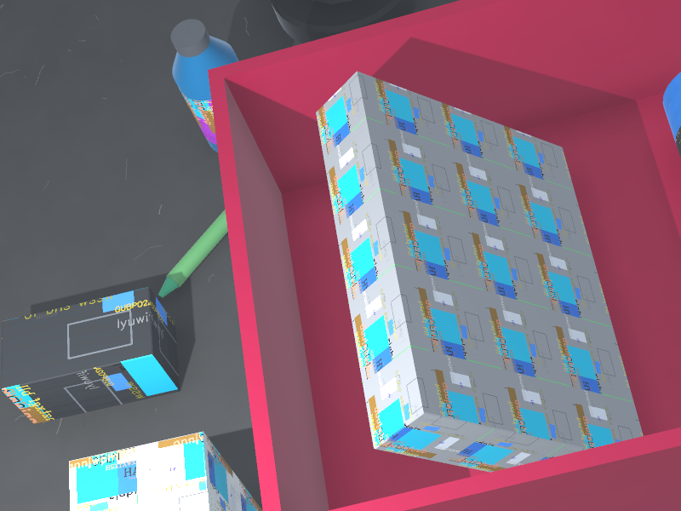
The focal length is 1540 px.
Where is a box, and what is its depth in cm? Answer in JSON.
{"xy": [89, 356], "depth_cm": 122.0}
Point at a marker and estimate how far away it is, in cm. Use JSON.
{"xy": [195, 255], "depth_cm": 131.1}
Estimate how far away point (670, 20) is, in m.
1.218
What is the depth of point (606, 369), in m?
1.122
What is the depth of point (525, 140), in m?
1.221
